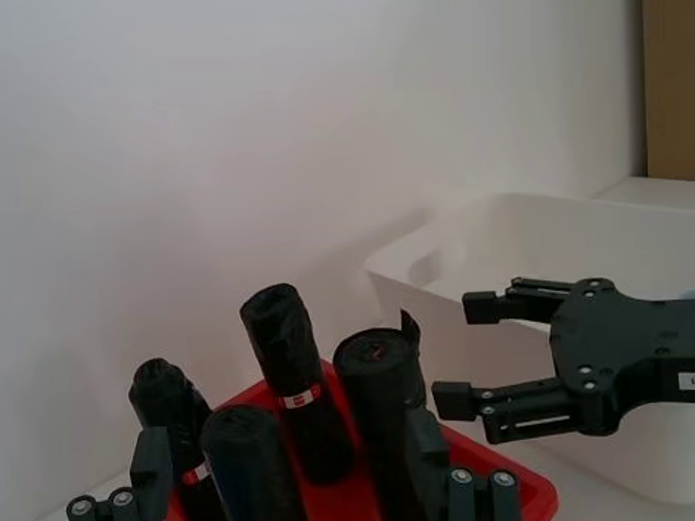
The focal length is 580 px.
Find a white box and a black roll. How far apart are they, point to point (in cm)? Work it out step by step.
White box: at (660, 254), depth ≈ 48.2 cm
Black roll: at (276, 318), depth ≈ 39.3 cm
Difference across the image ≈ 32.5 cm
Depth difference = 48.2 - 39.3 = 8.9 cm
Distance = sqrt(difference across the image^2 + depth difference^2) = sqrt(32.5^2 + 8.9^2) = 33.7 cm
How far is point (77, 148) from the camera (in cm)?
47.4
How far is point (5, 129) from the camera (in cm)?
44.6
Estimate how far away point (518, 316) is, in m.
0.321
